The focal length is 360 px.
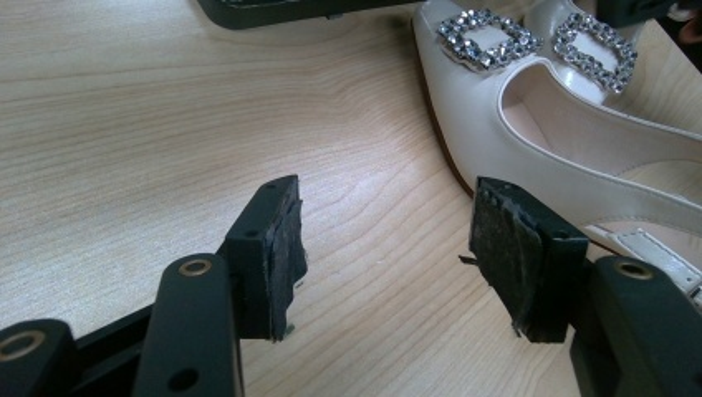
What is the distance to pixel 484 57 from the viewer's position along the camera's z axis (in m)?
0.175

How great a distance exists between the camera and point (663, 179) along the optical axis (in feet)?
0.929

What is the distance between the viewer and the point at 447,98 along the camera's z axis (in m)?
0.184

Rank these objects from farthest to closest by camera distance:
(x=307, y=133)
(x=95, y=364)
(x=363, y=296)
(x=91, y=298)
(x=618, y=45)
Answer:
(x=618, y=45)
(x=307, y=133)
(x=363, y=296)
(x=91, y=298)
(x=95, y=364)

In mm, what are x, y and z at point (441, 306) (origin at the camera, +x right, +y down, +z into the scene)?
(40, 48, 160)

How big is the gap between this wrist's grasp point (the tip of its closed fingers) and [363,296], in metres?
0.053

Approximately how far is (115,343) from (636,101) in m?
0.407

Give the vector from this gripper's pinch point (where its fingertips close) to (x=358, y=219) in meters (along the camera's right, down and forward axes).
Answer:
(-0.007, 0.007, 0.049)

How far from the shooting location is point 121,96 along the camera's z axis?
14.0 cm

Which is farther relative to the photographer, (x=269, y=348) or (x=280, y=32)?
(x=280, y=32)

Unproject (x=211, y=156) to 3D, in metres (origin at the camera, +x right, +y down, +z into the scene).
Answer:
(-0.057, -0.017, 0.145)

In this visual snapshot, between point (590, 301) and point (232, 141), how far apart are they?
0.441 ft

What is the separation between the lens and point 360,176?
0.170m

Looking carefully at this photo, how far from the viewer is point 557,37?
23.0 centimetres

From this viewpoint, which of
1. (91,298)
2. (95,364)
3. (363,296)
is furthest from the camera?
(363,296)

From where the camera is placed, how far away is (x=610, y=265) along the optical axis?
0.221 feet

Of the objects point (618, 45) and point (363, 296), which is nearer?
point (363, 296)

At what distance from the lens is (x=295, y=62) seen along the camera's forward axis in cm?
18.2

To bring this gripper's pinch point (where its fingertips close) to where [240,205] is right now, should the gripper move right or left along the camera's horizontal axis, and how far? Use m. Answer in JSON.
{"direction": "left", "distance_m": 0.053}

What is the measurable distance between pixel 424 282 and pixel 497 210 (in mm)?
81

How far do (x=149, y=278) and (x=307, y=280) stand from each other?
2.16 inches

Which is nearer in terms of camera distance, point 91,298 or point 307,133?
point 91,298

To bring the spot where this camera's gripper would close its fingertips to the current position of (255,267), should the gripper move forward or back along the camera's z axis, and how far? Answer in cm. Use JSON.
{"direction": "back", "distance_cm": 3.9}

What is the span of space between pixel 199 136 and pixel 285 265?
0.286 ft

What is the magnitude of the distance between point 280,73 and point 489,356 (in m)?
0.164

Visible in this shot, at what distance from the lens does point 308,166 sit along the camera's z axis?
0.161 meters

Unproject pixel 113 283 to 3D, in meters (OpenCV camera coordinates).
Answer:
(-0.077, 0.028, 0.116)
